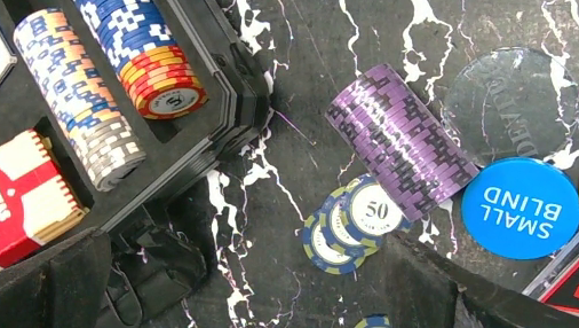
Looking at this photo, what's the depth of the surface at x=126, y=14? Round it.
25cm

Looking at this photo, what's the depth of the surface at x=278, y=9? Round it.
29cm

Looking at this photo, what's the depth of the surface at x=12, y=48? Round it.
31cm

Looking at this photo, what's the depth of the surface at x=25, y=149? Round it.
30cm

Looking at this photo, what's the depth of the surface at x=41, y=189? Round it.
29cm

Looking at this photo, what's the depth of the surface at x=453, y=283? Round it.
10cm

